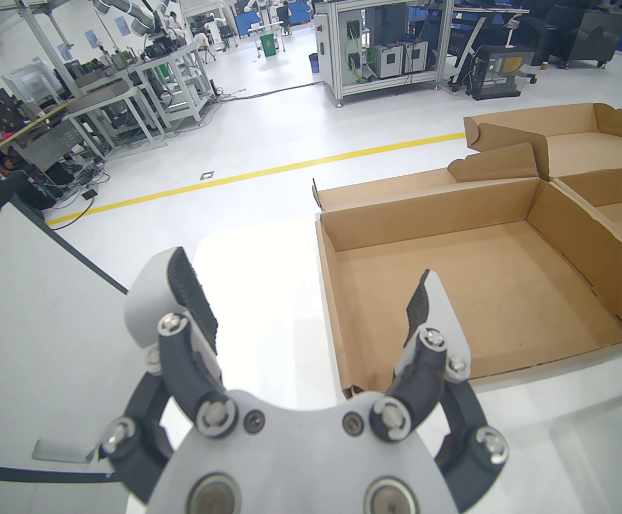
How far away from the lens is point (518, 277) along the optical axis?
27.7 centimetres

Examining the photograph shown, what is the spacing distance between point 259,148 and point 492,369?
2.534m

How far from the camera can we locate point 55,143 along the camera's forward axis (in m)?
2.594

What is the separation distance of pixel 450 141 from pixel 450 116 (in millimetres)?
528

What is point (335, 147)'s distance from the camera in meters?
2.057

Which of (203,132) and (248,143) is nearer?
(248,143)

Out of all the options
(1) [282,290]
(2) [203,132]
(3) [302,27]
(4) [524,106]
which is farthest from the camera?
(3) [302,27]

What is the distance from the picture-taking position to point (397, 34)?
2686 millimetres

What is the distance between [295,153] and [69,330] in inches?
81.60

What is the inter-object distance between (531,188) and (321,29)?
3.125 metres

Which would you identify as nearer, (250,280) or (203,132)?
(250,280)

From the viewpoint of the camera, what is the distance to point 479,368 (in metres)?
0.221

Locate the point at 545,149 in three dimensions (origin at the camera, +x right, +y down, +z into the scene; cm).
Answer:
(33.2, -15.1, 29.0)

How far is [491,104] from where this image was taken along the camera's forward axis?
7.026 feet

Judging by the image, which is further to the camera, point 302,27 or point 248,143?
point 302,27

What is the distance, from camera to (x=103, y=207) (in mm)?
2168

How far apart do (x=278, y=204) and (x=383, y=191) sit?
1.233 meters

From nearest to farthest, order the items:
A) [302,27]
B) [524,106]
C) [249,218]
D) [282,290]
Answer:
[282,290] → [249,218] → [524,106] → [302,27]

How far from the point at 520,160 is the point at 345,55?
2.871 metres

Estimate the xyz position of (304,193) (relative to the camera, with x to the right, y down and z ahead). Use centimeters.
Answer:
(0.8, -48.7, 169.9)

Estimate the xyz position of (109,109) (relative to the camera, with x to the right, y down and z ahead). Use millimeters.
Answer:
(-2775, -2158, 3106)

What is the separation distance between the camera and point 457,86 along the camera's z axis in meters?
2.427

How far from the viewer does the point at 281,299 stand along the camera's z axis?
1.095ft
